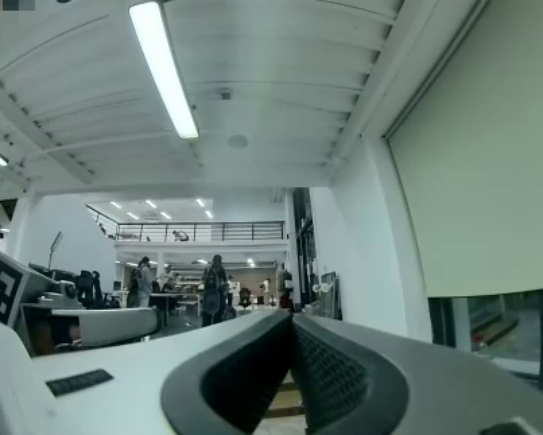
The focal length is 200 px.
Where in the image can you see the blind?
[536,154]

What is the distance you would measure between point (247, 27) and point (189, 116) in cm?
75.5

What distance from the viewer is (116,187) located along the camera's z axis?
2.593 m

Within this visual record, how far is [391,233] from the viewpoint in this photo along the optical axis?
1.410m

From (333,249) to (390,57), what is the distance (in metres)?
2.338

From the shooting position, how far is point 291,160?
257.7 centimetres

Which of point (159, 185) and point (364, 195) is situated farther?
point (159, 185)

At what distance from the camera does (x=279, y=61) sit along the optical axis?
129.6 centimetres

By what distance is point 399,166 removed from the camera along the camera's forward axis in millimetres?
1536

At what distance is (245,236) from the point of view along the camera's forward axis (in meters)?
4.352

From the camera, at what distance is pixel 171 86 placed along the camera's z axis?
1.132 meters

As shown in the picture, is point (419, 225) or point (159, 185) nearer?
point (419, 225)

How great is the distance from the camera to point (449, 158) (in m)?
0.986

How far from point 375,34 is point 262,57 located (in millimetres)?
840

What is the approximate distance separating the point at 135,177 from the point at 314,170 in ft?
8.147

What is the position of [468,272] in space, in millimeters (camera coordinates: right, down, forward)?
(1153, 338, 869)

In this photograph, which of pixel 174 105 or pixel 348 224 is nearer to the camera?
pixel 174 105

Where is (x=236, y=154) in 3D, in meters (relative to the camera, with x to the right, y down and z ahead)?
(-0.436, -0.773, 2.423)
